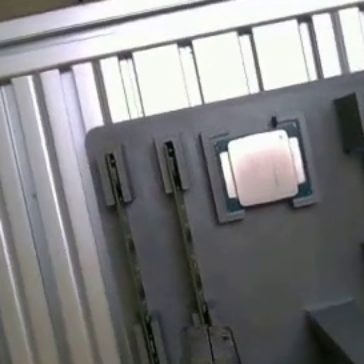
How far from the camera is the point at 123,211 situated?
1.090 ft

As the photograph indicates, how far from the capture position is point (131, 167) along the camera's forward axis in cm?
33.7

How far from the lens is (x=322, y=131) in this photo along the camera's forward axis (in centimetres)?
33.8

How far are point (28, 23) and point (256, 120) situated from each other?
16.0 cm

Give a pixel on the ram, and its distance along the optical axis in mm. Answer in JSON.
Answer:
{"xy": [190, 244], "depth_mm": 335}

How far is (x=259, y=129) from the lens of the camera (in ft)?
1.11

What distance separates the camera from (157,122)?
0.34m

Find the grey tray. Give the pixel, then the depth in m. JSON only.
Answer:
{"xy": [271, 307], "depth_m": 0.340}

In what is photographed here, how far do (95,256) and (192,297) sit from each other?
6.9cm

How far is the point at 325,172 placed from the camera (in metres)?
0.34

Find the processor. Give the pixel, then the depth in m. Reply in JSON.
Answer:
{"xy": [264, 170], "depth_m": 0.325}

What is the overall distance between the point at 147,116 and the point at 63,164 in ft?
0.21

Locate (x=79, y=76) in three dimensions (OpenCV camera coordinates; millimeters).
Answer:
(-67, -69, 341)

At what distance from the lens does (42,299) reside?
1.128 ft

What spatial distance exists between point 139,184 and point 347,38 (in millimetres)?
165

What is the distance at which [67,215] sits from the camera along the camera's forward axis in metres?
0.34

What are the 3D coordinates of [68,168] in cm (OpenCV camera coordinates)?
(-7.5, -0.9, 34.3)
